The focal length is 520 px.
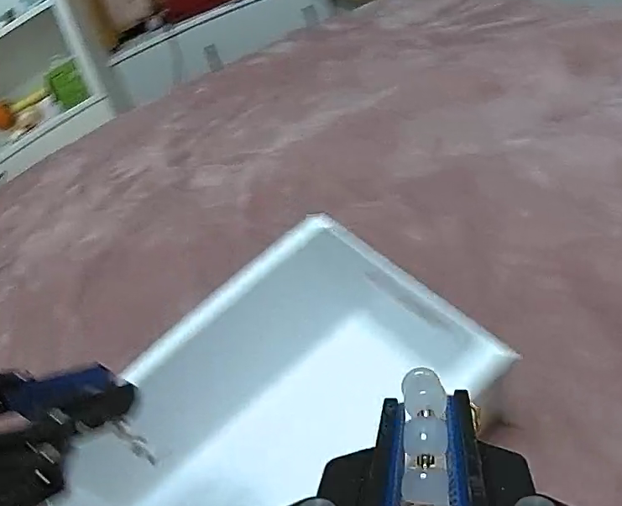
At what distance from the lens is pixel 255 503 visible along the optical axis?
1.141 feet

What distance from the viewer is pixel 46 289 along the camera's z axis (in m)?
0.616

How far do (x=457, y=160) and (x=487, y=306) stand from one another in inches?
7.94

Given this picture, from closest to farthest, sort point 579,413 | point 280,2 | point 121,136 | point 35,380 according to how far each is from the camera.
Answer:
point 35,380 < point 579,413 < point 121,136 < point 280,2

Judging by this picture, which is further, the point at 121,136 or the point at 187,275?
the point at 121,136

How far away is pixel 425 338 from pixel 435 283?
0.090 meters

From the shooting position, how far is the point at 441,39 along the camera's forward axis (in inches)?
32.54

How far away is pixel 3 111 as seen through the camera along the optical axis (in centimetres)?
121.1

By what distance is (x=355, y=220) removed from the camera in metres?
0.510

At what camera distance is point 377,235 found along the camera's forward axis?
48.4 centimetres

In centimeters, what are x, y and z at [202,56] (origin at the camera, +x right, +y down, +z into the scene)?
(-37.6, -63.1, 158.0)

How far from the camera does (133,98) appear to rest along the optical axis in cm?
157.5

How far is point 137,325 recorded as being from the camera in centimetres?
51.4

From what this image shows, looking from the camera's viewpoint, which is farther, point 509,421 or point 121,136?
point 121,136

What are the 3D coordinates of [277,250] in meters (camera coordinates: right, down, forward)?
(-0.024, -0.002, 0.370)

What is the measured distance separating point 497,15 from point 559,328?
689mm

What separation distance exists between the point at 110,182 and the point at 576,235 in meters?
0.776
